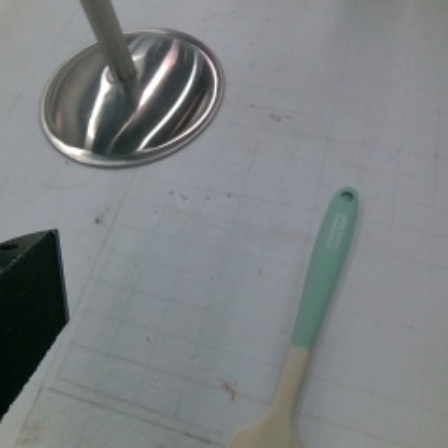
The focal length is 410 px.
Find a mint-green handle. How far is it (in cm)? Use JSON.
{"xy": [333, 243], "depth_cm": 24.5}
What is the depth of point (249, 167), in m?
0.280
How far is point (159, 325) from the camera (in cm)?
23.5
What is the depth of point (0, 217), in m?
0.281
